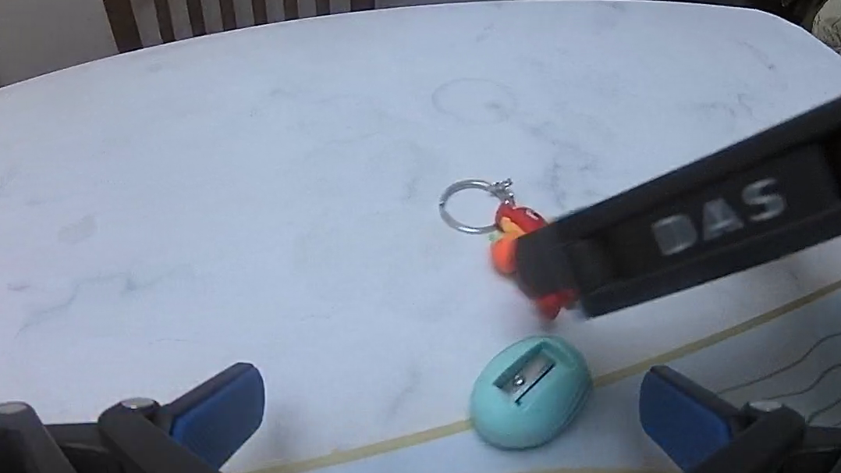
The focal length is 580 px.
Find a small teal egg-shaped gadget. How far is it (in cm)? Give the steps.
Pixel: (535, 386)
Endpoints: (483, 439), (574, 347)
Apparent size = √((574 - 483)² + (439 - 347)²) = 129 px
Actual size ≈ 4.0 cm
Distance from the camera = focal length · actual size / apparent size = 580 · 4.0 / 129 = 18.0 cm
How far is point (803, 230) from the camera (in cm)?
9.1
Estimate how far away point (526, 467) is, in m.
0.171
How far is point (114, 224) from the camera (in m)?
0.235
